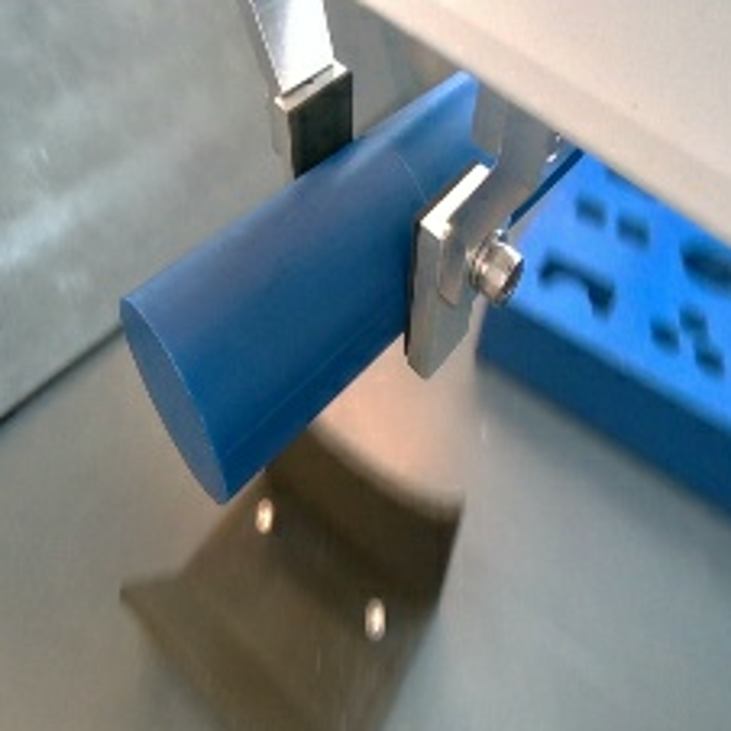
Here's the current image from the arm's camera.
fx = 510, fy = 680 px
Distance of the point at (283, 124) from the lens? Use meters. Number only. 0.128
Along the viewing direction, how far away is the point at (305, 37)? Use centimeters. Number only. 12.8
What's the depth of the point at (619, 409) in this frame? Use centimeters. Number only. 32.5
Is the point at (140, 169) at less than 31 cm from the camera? no
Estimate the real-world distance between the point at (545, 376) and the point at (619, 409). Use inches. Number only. 1.9
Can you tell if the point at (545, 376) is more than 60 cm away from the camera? no
